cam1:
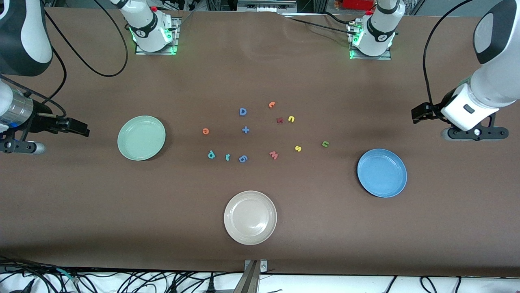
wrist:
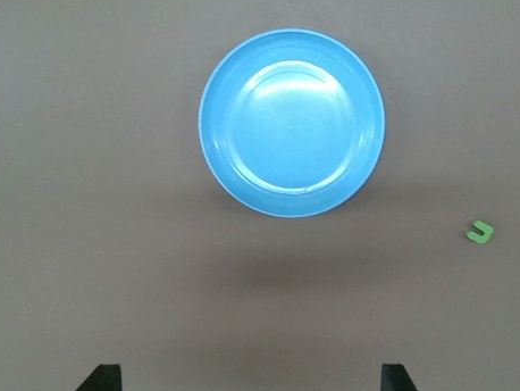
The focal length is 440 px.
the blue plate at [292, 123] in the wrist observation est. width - 197 mm.
